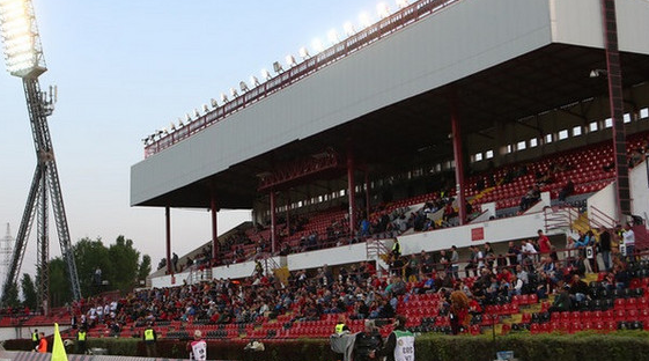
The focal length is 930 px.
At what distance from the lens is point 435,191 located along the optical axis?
166ft

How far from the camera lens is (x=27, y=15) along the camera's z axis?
76.8 m

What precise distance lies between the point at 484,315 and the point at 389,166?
2940 cm

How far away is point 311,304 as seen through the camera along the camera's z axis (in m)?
38.5

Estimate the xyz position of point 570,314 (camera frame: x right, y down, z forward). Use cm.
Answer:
(634, 344, 2413)

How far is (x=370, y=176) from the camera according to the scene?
5965cm

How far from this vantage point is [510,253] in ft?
103

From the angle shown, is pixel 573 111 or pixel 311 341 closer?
pixel 311 341

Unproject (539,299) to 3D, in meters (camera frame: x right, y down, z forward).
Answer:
(6.27, 3.46, 27.31)

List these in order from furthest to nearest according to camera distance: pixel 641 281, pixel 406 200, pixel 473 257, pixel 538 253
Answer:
pixel 406 200 > pixel 473 257 > pixel 538 253 > pixel 641 281

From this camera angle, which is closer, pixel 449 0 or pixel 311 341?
pixel 311 341

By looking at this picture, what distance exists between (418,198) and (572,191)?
15.3 meters

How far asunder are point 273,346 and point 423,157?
2620 centimetres

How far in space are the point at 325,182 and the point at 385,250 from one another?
23214mm

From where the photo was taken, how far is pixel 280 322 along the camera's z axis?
40132 millimetres

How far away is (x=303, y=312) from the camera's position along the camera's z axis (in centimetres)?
3899

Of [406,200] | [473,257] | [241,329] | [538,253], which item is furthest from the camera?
[406,200]

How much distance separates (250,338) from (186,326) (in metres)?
11.1

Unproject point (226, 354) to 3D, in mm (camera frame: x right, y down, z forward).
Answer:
(-3411, 6035, 32174)

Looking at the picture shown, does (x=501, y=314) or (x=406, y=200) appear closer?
(x=501, y=314)

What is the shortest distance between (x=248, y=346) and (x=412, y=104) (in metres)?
16.3

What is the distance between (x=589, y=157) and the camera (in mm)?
39711

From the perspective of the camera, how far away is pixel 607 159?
38.1 meters
